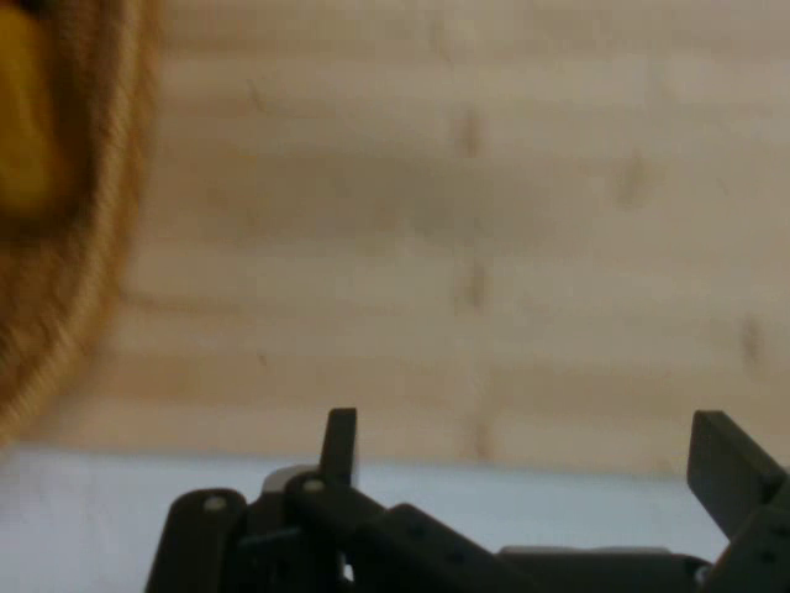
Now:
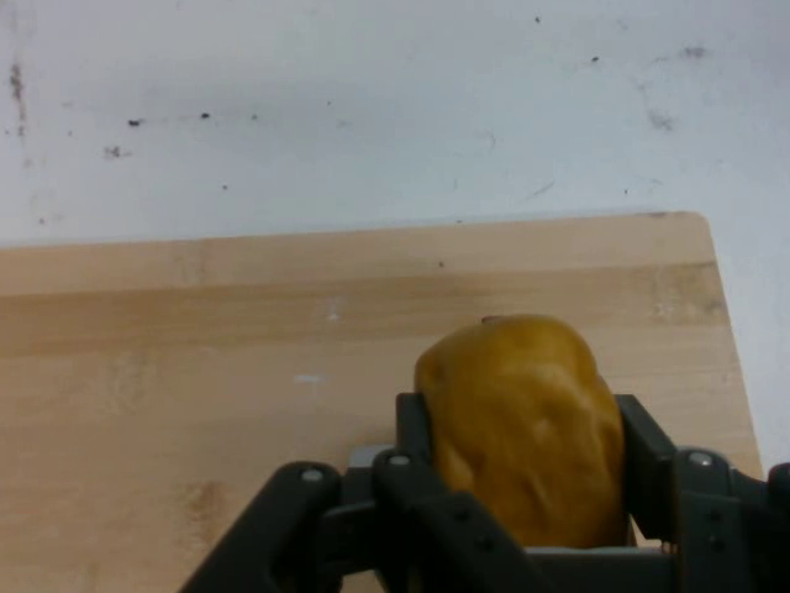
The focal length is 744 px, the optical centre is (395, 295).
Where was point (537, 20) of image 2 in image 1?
out of view
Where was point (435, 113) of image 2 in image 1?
out of view
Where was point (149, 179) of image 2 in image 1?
out of view
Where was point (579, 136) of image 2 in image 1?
out of view
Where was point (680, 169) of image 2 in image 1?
out of view
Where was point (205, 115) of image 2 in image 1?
out of view
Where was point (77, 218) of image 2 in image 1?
out of view
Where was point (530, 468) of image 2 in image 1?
out of view
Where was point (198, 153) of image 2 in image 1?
out of view
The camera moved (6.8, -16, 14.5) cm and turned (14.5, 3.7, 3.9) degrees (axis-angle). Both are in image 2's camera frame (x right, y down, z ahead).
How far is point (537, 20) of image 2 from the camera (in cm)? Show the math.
Same point in image 1: out of view, so can't triangulate
Estimated depth ≈ 33.3 cm
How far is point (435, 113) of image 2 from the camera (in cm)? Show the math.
Same point in image 1: out of view, so can't triangulate
Estimated depth ≈ 31.9 cm
